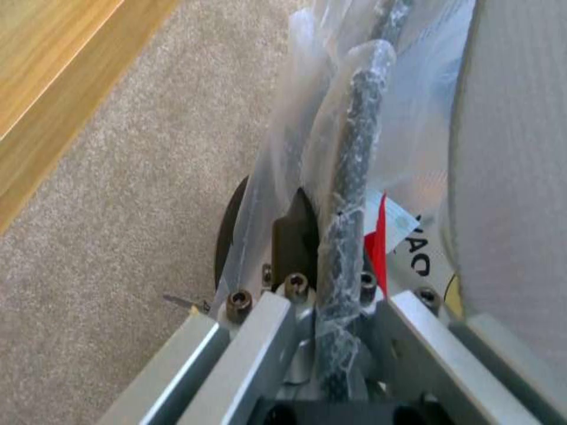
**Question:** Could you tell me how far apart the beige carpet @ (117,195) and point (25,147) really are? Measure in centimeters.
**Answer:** 10.7 centimeters

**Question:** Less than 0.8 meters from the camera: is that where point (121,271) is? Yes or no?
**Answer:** yes

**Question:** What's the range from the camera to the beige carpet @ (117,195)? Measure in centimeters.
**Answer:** 41.2 centimeters

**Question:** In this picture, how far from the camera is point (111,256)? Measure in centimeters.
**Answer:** 38.8 centimeters

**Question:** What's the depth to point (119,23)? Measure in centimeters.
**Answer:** 40.1 centimeters

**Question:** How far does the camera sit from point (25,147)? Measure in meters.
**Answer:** 0.336 meters

